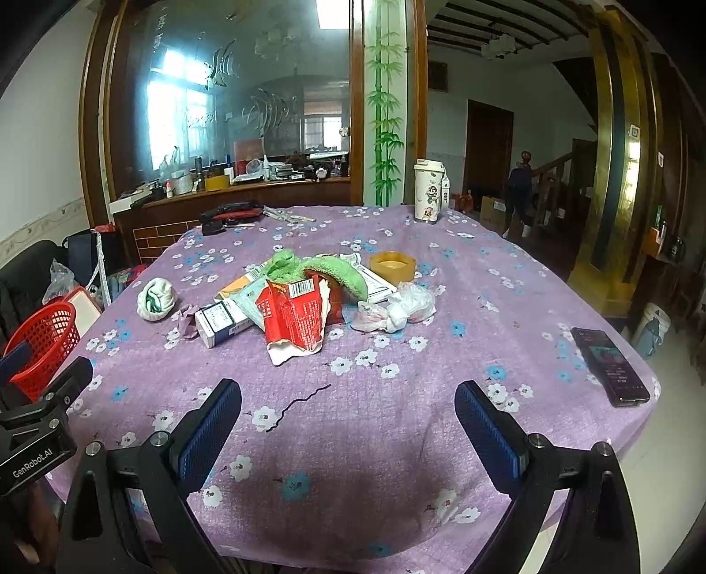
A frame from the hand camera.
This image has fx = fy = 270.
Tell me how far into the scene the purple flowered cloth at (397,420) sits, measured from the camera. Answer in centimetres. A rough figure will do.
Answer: About 22 centimetres from the camera.
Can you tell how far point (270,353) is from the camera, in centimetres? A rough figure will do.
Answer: Its depth is about 27 centimetres.
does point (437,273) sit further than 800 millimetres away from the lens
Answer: nope
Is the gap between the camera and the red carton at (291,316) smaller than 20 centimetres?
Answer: nope
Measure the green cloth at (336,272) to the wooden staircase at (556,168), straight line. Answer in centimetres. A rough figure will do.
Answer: My estimate is 335 centimetres.
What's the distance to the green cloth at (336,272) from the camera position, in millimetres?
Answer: Looks like 322 millimetres.
